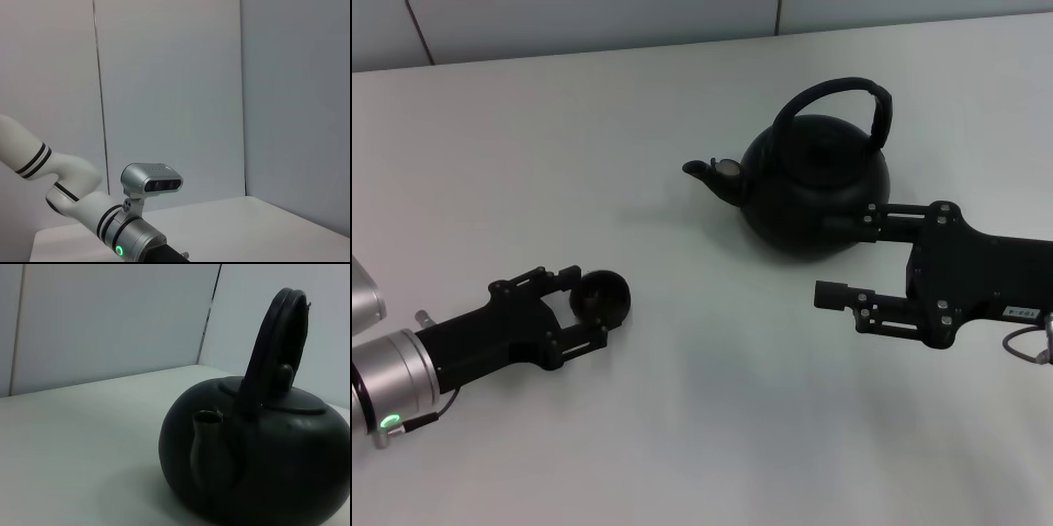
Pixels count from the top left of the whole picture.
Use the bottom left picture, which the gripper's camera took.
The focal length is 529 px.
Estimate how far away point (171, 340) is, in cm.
76.9
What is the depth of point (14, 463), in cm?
39.5
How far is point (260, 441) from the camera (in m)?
0.324
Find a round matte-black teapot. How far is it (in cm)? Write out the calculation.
Pixel: (258, 468)
Endpoints: (222, 378), (347, 496)
Size in the image = sqrt((347 - 222)**2 + (496 - 378)**2) = 172 px
Physical size ~ 11.4 cm
Distance from the camera = focal length * physical size / size in the image = 529 * 11.4 / 172 = 35.1 cm
